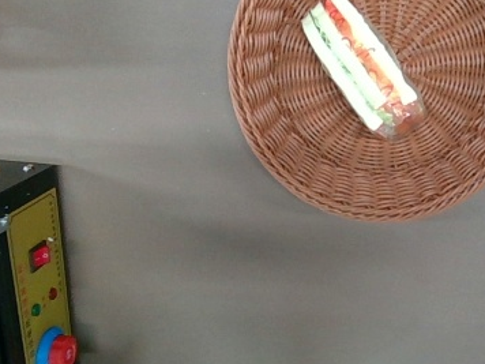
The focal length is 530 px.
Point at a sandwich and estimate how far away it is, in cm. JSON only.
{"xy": [362, 62], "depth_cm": 45.5}
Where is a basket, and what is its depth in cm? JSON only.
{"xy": [471, 128], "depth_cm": 53.9}
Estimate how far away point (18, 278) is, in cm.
52.2
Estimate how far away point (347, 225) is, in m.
0.600
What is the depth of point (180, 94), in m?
0.557
